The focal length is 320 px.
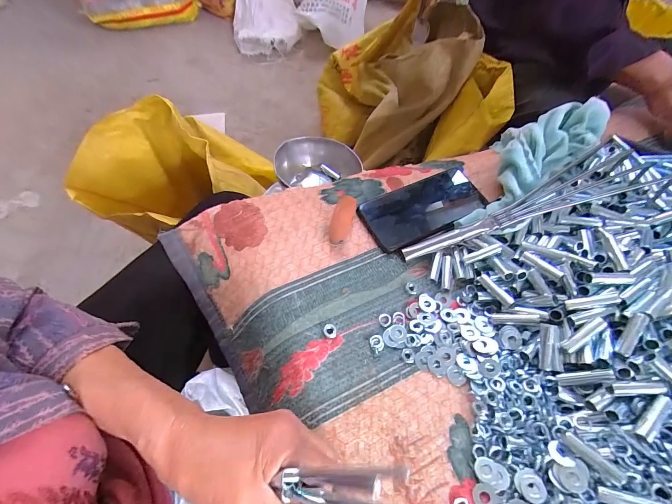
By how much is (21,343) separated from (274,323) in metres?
0.196

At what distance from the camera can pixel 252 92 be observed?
1.254 m

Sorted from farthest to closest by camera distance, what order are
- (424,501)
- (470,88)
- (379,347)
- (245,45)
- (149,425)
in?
(245,45) → (470,88) → (379,347) → (424,501) → (149,425)

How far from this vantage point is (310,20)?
1313 mm

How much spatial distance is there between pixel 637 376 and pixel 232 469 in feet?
1.072

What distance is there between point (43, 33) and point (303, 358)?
1.720 metres

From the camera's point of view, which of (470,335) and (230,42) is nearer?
(470,335)

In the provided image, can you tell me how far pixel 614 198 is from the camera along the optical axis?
39.8 centimetres

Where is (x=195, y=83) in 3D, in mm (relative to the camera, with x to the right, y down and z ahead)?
(-573, -685, 1291)

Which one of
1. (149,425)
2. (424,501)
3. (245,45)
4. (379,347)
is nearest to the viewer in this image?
(149,425)

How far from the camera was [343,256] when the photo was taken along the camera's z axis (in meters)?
0.374

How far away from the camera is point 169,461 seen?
8.19 inches

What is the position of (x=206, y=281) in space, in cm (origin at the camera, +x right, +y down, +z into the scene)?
(-15.6, 3.5, 38.2)

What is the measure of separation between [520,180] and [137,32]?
5.248 feet

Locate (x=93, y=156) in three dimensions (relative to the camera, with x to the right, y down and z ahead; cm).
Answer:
(-44.2, -17.4, 57.8)

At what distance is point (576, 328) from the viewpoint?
0.304 m

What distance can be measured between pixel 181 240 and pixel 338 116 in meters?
0.892

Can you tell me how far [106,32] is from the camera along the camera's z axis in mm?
1260

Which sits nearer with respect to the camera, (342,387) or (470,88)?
(342,387)

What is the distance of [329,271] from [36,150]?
4.354 feet

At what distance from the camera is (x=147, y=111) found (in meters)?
0.564

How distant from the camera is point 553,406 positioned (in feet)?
0.942

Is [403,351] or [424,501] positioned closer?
[424,501]
